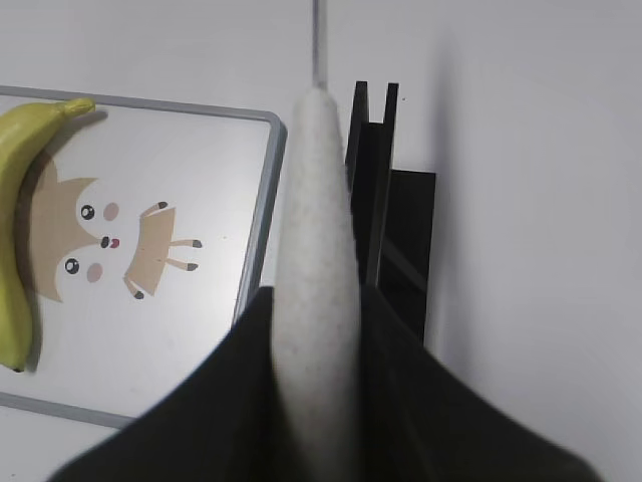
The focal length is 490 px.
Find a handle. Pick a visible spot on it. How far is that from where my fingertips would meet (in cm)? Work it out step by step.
Where the fingertips would meet: pixel (317, 325), depth ≈ 12.1 cm
Handle: pixel (316, 261), depth ≈ 9.4 cm
Forward = object depth - fingertip depth = 9.4 - 12.1 = -2.7 cm
Right of the fingertips ≈ 0.0 cm
Down from the fingertips ≈ -1.8 cm
Straight-line distance = √(forward² + right² + down²) = √((-2.7)² + 0.0² + (-1.8)²) = 3.2 cm
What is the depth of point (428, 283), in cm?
31.5
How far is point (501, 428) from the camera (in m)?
0.07
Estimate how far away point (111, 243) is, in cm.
33.7
